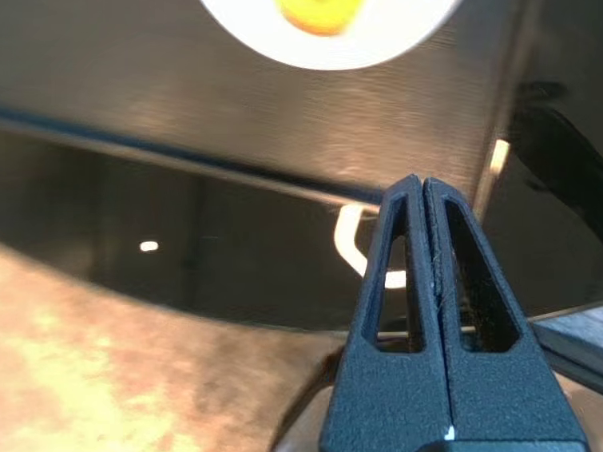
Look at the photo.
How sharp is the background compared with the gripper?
The background is blurrier than the gripper.

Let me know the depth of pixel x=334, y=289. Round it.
Approximately 30 centimetres

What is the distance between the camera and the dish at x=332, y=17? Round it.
Approximately 22 centimetres

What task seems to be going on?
Possibly reaching toward a white dish

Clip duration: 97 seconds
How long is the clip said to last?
The clip is said to last 97 seconds.

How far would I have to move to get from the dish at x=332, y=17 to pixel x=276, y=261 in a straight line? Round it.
Approximately 15 centimetres

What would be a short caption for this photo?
Gripper above a dark glossy surface

